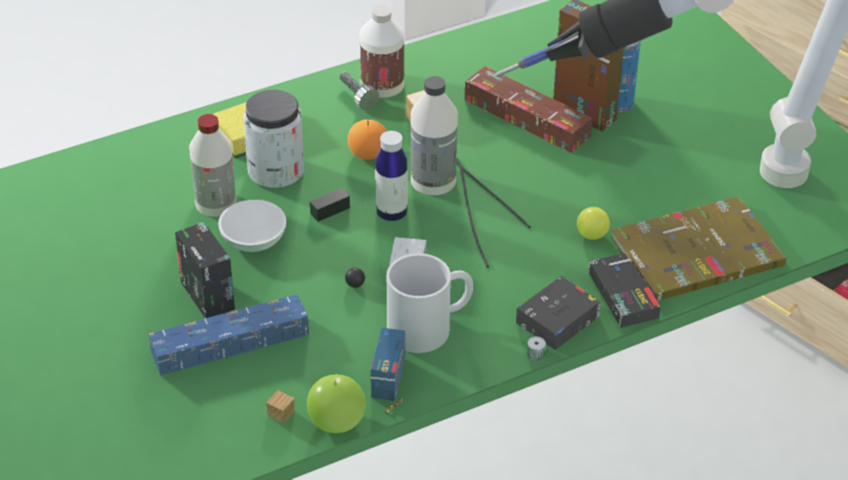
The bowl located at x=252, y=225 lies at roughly 8.4 feet from the camera.
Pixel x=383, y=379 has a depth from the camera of 7.5 feet.
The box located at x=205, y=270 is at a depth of 7.8 feet.
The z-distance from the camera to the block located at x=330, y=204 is 8.4 feet.
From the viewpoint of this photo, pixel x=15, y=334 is 7.9 feet away.
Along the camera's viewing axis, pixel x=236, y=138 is 8.7 feet out.
